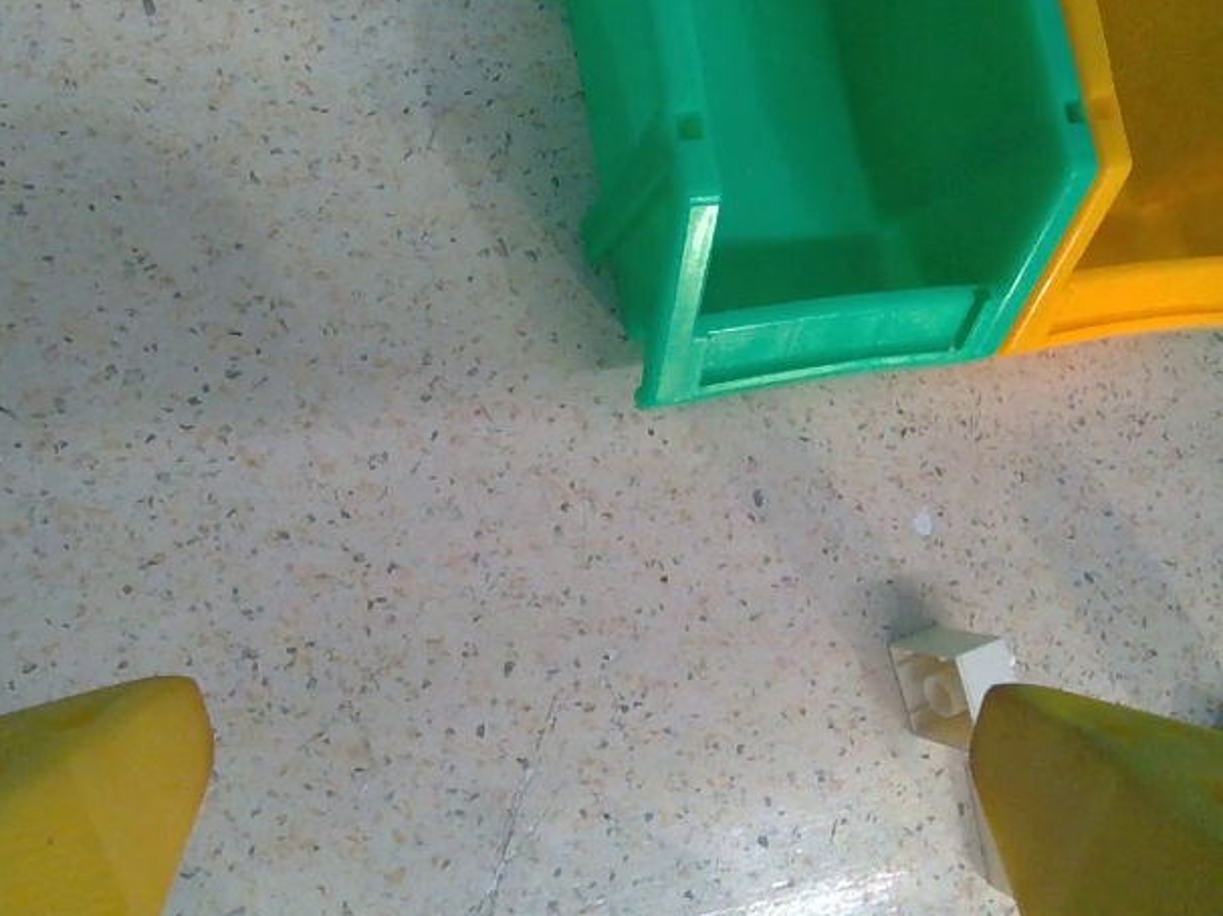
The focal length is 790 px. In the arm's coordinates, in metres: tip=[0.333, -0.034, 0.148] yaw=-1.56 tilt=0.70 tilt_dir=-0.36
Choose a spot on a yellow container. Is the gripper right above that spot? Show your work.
Yellow container: at (1135, 271)
Where the gripper would land: (450, 636)
Gap right in the picture ≈ 0.210 m
Gap up in the picture ≈ 0.114 m
Picture right, in the arm's axes = (cos(yaw), sin(yaw)) = (cos(-1.56), sin(-1.56)) = (0.011, -1.000)
Picture up, in the arm's axes = (-sin(yaw), cos(yaw)) = (1.000, 0.011)
Move = gap right × picture right + gap up × picture up = 0.210 × (0.011, -1.000) + 0.114 × (1.000, 0.011) = (0.116, -0.209) m
Goal = tip + move = (0.333, -0.034) + (0.116, -0.209) = (0.449, -0.243) m
Length of the move = √(0.116² + (-0.209)²) = 0.239 m
Lined up (within 0.02 m)? 0.239 ≥ 0.02, so no
